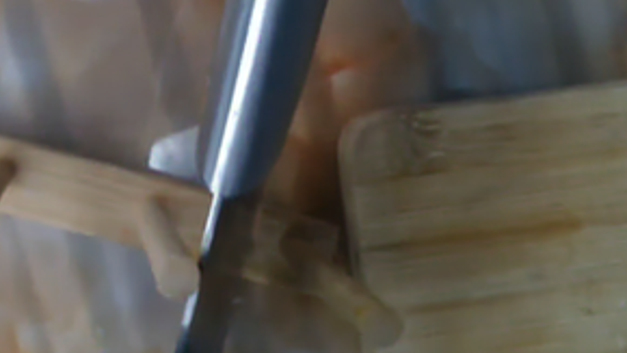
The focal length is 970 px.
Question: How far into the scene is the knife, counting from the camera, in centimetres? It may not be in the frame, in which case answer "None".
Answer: 20.0cm.

